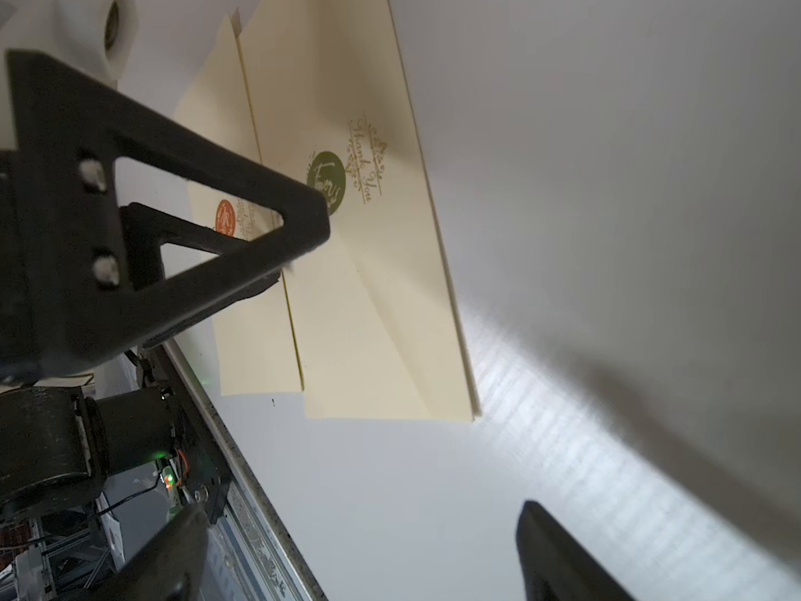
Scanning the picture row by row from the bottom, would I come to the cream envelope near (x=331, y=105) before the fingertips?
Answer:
No
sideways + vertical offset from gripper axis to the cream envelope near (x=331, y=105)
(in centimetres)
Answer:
1.4 centimetres left, 9.0 centimetres up
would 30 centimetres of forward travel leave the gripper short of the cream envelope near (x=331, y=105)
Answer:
No
